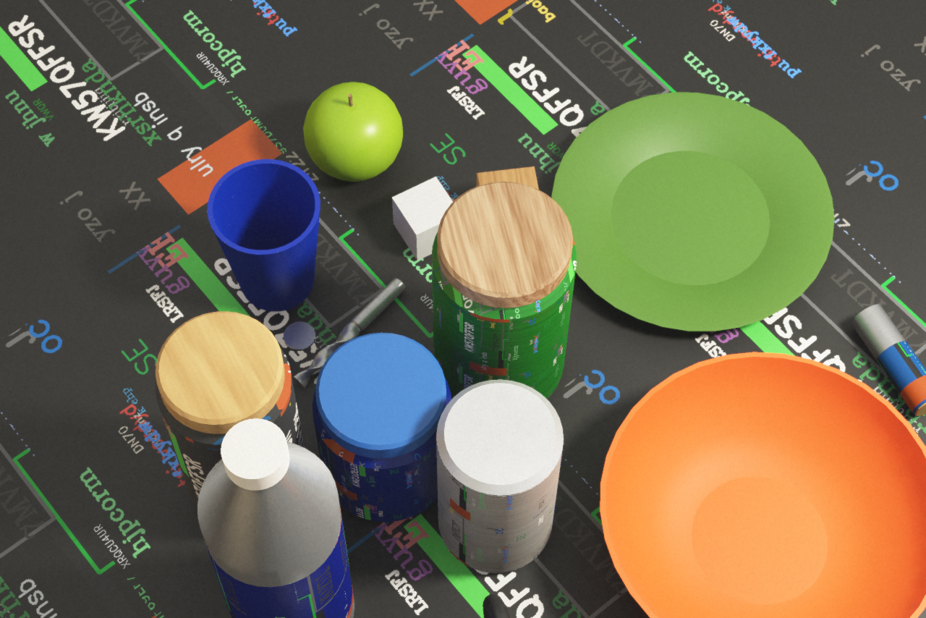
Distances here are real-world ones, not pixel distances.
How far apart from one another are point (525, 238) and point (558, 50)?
0.283 meters

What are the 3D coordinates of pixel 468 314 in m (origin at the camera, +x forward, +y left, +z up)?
(0.916, -0.003, -0.003)

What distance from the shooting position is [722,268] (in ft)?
3.513

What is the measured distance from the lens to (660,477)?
99.1cm

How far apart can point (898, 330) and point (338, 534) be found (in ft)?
1.321

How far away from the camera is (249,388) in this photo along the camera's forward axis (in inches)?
34.03

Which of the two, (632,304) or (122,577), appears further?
(632,304)

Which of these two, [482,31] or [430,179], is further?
[482,31]

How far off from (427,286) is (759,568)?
267mm

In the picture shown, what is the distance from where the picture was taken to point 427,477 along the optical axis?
95.2 centimetres

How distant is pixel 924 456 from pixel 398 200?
0.350 meters

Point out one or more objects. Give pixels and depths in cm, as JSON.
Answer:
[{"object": "block", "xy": [420, 215], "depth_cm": 105.6}]

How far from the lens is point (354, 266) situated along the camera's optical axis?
3.526 feet

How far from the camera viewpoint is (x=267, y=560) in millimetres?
813

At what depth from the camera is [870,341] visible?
3.392 feet

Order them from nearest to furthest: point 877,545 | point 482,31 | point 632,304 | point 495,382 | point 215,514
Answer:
point 215,514 → point 495,382 → point 877,545 → point 632,304 → point 482,31

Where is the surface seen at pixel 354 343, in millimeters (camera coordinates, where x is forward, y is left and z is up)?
(933, 59, -19)

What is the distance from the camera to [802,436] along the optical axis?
3.291 feet
